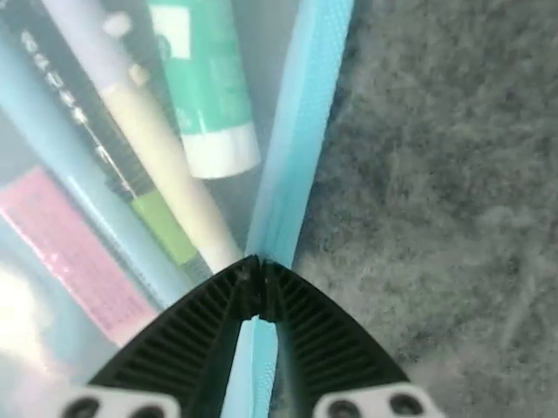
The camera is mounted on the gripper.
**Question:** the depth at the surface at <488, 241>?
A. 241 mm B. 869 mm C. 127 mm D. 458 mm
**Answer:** C

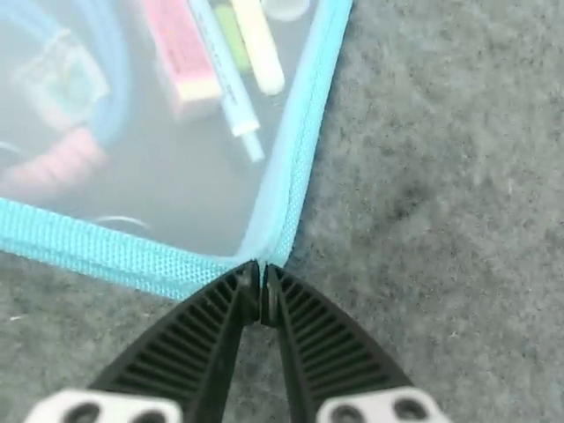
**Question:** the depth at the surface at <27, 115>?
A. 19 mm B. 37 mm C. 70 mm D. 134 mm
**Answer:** D

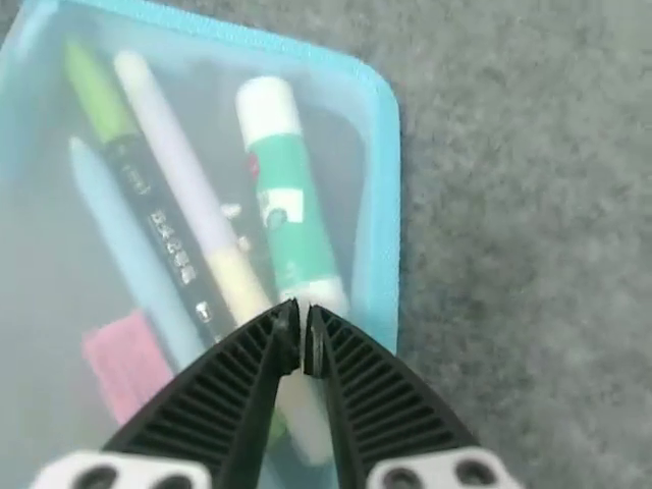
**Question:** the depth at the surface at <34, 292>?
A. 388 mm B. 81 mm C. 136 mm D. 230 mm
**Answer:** C

